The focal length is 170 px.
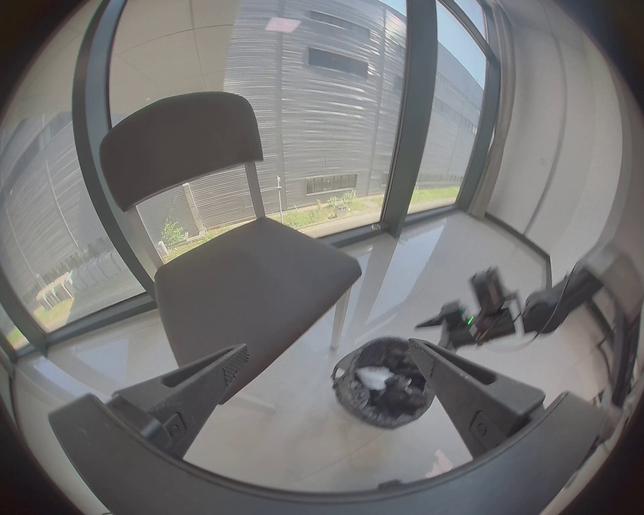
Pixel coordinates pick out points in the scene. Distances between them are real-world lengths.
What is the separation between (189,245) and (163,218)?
0.586ft

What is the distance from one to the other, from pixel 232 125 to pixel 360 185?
0.835 meters

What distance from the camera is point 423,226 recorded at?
4.679 ft

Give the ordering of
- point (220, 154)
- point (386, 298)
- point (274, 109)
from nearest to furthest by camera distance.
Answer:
1. point (220, 154)
2. point (274, 109)
3. point (386, 298)

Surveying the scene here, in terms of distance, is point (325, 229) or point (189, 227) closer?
point (189, 227)

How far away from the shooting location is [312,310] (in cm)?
27.1

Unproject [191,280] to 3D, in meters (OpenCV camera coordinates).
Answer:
(-0.270, 0.045, 0.305)

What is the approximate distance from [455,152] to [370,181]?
1195 mm

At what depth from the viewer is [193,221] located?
0.658 m

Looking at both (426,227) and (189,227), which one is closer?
(189,227)

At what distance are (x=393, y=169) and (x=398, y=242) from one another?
0.514m

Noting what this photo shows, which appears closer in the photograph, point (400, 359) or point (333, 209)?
point (400, 359)

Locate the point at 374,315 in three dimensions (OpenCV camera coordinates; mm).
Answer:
(241, 265, 759)

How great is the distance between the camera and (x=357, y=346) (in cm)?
64.7

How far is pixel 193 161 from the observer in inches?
12.11

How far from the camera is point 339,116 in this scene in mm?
702

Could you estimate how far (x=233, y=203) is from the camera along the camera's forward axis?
71.4 centimetres

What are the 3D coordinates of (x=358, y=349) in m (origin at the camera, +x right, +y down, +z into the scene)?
(0.095, 0.241, 0.419)

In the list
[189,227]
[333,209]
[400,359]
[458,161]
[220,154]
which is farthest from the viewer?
[458,161]

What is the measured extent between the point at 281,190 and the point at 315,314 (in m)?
0.698

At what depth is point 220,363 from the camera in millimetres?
68

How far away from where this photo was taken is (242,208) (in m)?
0.747

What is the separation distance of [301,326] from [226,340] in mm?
115
